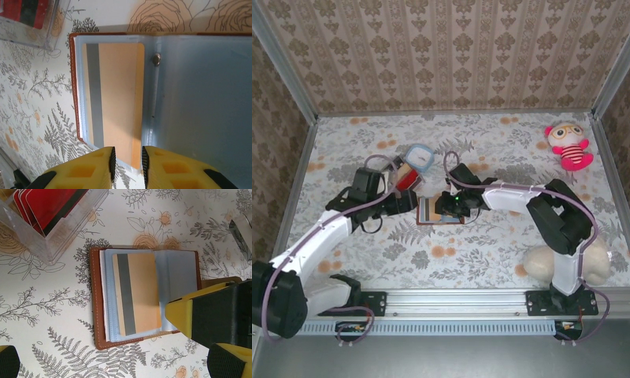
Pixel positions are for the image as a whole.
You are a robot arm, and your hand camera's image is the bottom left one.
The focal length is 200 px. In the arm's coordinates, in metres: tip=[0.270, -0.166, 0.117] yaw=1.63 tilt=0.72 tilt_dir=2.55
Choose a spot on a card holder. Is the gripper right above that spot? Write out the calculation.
Card holder: pixel (98, 311)
Going straight down, the gripper lands at: (59, 328)
Gap right in the image ≈ 0.037 m
Gap up in the image ≈ 0.015 m
Image right, in the arm's axes = (cos(yaw), sin(yaw)) = (cos(1.63), sin(1.63)) = (-0.059, 0.998)
Image up, in the arm's axes = (-sin(yaw), cos(yaw)) = (-0.998, -0.059)
Move = gap right * image right + gap up * image up = 0.037 * (-0.059, 0.998) + 0.015 * (-0.998, -0.059) = (-0.017, 0.036) m
Target = tip + move = (0.270, -0.166) + (-0.017, 0.036) = (0.253, -0.130) m
Length of the move = sqrt((-0.017)^2 + 0.036^2) = 0.040 m
Lined up (within 0.02 m)? 0.040 >= 0.02, so no
